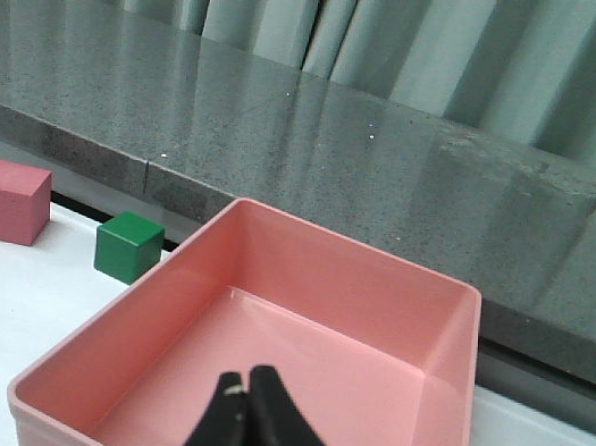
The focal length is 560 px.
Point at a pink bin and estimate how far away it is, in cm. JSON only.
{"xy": [367, 334], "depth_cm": 54.6}
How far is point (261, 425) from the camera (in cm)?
9.0
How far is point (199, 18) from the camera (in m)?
1.177
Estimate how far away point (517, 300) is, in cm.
51.4
